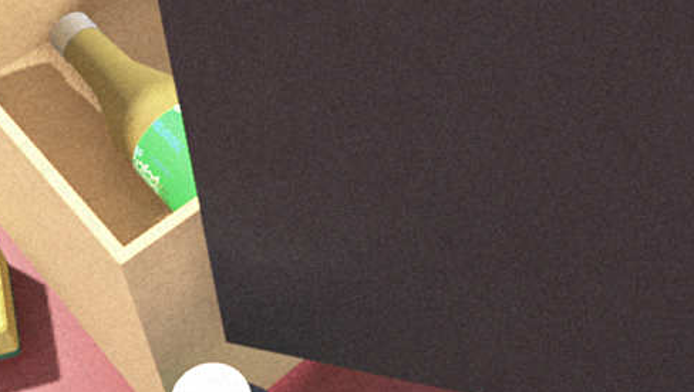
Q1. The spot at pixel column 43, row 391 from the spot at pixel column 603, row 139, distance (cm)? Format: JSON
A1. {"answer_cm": 40.9}

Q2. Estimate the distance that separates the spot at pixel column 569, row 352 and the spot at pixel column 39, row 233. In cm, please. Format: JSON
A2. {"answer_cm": 27.1}

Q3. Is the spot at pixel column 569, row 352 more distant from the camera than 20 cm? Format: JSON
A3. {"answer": true}

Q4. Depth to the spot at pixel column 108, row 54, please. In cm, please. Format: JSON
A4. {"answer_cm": 67.1}

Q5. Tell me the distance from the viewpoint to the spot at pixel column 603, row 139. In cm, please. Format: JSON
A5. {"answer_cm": 30.1}

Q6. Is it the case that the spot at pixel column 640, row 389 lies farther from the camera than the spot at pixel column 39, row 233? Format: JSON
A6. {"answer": false}

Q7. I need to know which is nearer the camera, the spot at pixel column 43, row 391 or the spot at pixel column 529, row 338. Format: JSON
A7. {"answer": "spot at pixel column 529, row 338"}

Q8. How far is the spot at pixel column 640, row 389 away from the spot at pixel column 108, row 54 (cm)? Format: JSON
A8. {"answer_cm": 39.6}

